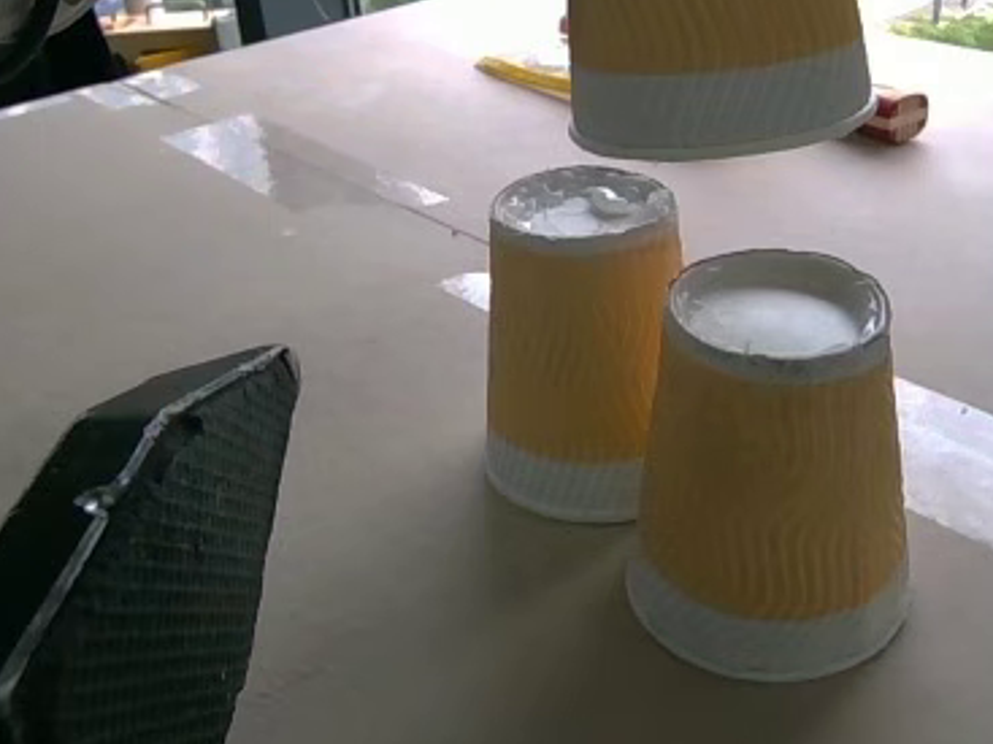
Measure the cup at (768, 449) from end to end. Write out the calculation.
Real size ≈ 10.3 cm
Opposite edges: (768, 252), (768, 680)
Size in pixels = 680 − 252 = 428 px
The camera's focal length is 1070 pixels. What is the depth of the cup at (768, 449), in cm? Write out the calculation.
Distance from the camera = focal length × real size / size in pixels = 1070 × 10.3 / 428 = 25.8 cm
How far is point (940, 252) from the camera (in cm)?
44.0
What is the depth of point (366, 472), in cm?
33.8
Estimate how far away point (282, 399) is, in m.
0.10
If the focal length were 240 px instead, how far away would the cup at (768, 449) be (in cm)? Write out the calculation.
Distance from the camera = focal length × real size / size in pixels = 240 × 10.3 / 428 = 5.8 cm
